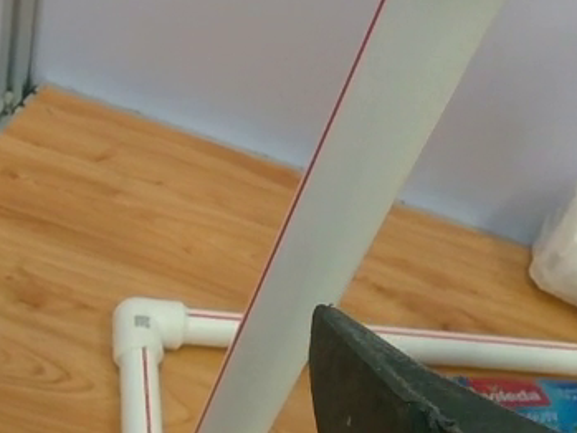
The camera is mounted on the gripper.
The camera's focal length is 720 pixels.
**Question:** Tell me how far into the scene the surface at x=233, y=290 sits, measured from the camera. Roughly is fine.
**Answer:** 22 inches

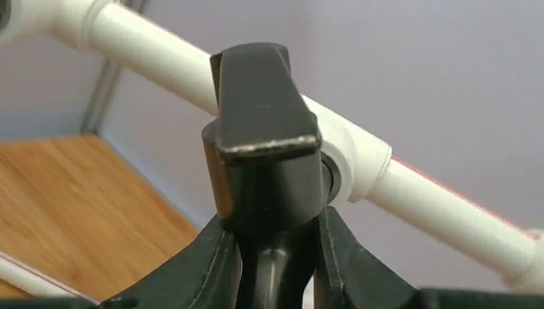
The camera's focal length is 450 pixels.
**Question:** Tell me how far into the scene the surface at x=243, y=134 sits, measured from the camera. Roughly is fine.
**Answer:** 4 inches

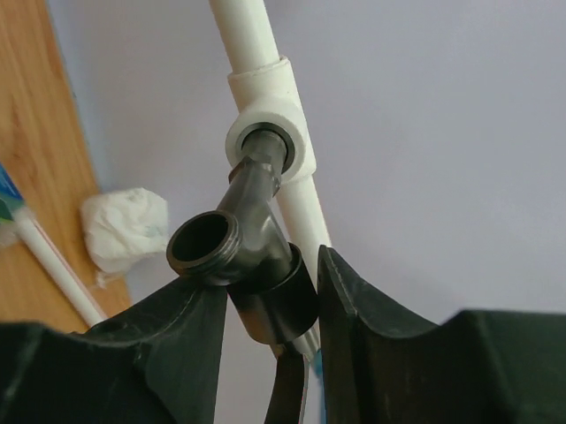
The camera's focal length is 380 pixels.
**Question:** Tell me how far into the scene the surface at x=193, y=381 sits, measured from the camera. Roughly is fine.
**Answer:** 3 inches

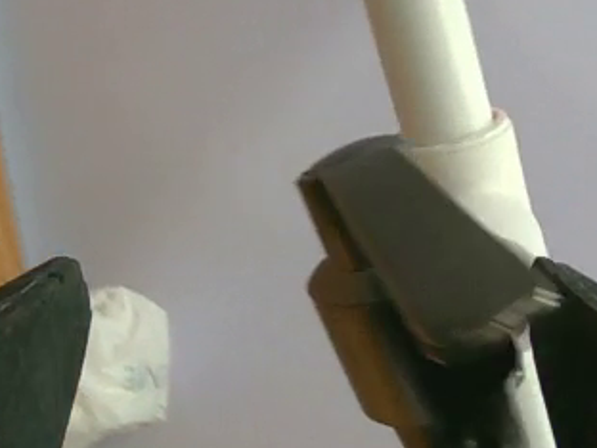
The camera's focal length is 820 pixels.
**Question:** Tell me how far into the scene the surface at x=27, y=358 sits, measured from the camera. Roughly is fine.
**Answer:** 5 inches

